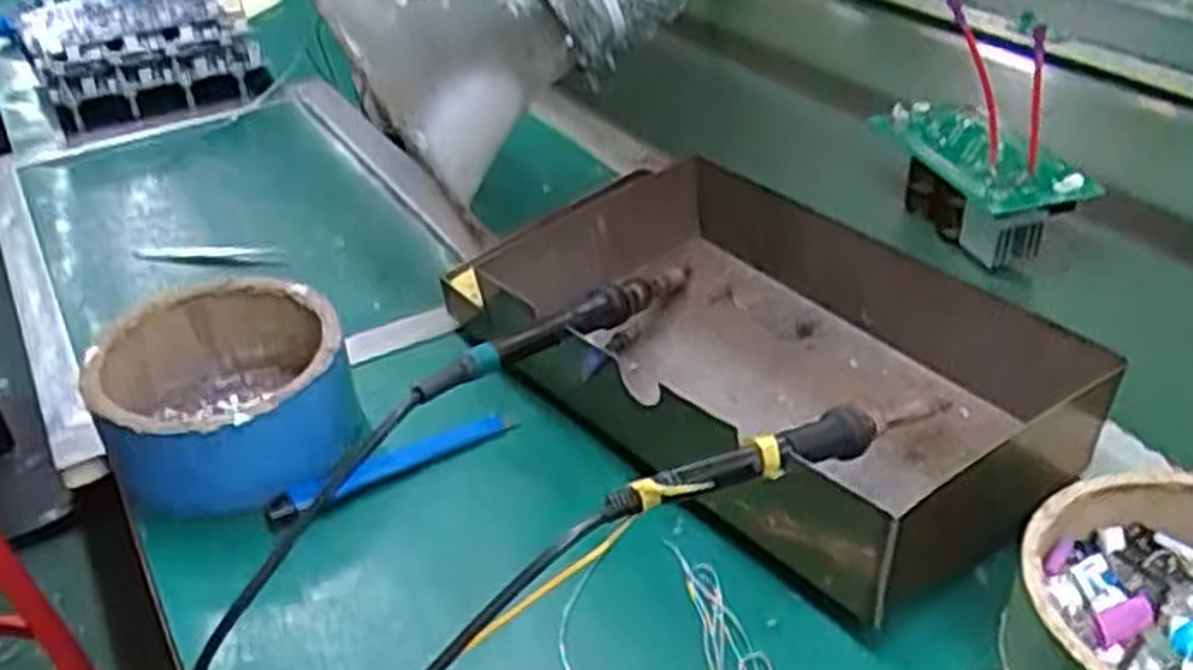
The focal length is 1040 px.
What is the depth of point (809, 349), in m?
0.493
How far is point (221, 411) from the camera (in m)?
0.504
